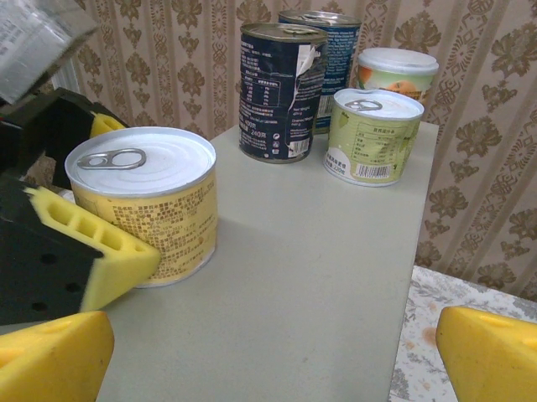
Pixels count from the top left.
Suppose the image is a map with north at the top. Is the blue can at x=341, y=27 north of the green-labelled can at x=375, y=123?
yes
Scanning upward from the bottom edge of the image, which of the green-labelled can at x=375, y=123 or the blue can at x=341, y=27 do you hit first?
the green-labelled can
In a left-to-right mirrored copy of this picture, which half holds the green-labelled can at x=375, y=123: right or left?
left
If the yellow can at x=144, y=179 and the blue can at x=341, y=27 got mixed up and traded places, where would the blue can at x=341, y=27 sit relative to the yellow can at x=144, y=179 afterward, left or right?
left
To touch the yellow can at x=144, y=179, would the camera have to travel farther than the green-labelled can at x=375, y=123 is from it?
no
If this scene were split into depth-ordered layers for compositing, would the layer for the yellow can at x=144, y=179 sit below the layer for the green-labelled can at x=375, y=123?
no
